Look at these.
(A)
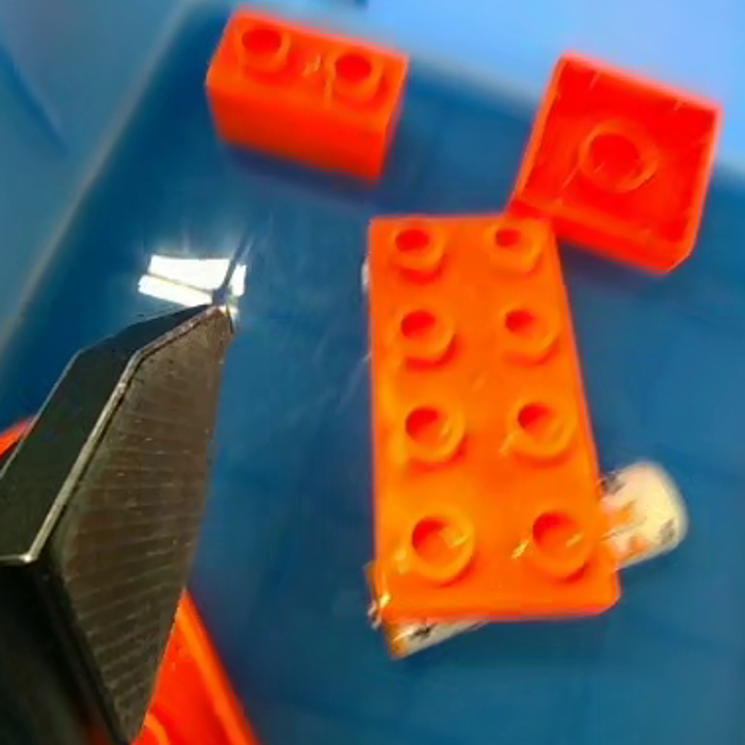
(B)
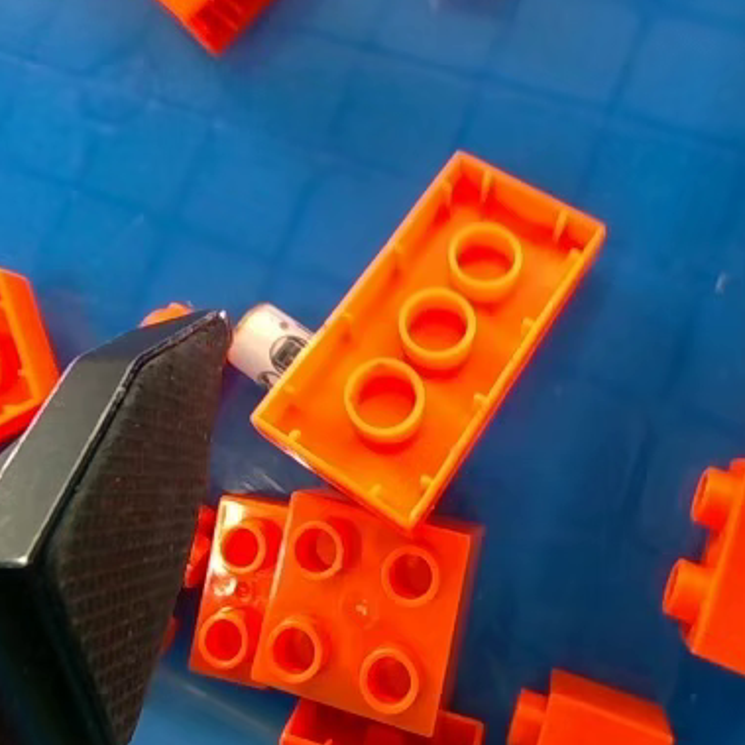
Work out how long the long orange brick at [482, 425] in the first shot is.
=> roughly 6.4 centimetres
